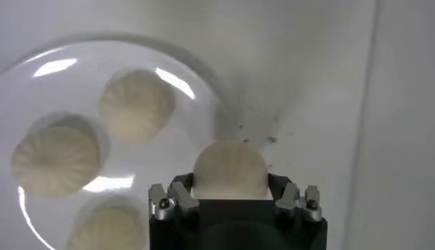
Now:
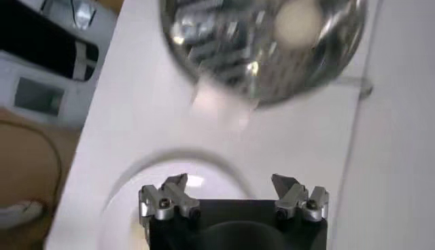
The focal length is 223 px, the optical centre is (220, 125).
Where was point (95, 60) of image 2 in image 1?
out of view
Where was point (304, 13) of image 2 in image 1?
out of view
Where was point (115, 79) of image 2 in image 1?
out of view
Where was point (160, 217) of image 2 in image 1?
on the gripper
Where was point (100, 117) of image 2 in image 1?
out of view
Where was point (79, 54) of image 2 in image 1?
out of view
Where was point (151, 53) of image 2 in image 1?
out of view
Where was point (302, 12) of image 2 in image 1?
out of view
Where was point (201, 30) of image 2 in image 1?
out of view
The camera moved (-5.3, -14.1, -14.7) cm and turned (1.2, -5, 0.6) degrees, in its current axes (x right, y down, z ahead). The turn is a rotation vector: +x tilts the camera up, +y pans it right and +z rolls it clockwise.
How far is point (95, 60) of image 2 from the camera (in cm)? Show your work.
Same point in image 1: out of view, so can't triangulate
Estimated depth ≈ 93.4 cm
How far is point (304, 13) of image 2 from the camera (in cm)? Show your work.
Same point in image 1: out of view, so can't triangulate
Estimated depth ≈ 33.0 cm
